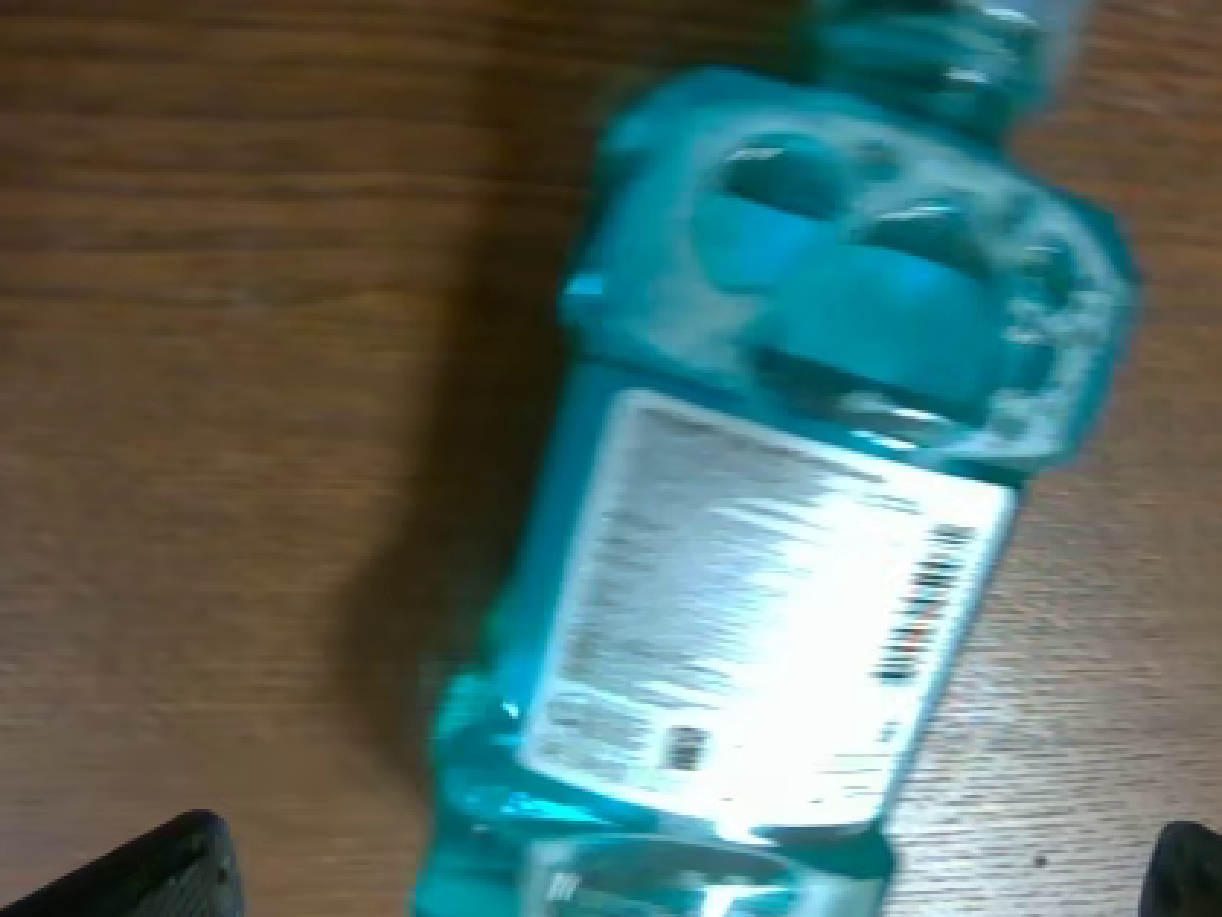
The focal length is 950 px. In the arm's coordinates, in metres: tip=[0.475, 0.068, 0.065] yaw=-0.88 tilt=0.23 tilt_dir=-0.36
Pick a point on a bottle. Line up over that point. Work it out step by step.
Bottle: pixel (848, 304)
Spot straight below the gripper: (633, 695)
Error right in the picture ≈ 0.028 m
Error up in the picture ≈ 0.052 m
Picture right, in the arm's axes = (cos(yaw), sin(yaw)) = (cos(-0.88), sin(-0.88)) = (0.637, -0.771)
Picture up, in the arm's axes = (-sin(yaw), cos(yaw)) = (0.771, 0.637)
Move = error right * picture right + error up * picture up = 0.028 * (0.637, -0.771) + 0.052 * (0.771, 0.637) = (0.058, 0.012) m
Target = tip + move = (0.475, 0.068) + (0.058, 0.012) = (0.533, 0.080) m
Length of the move = sqrt(0.058^2 + 0.012^2) = 0.059 m
Lined up to begin with (within 0.02 m)? 0.059 >= 0.02, so no
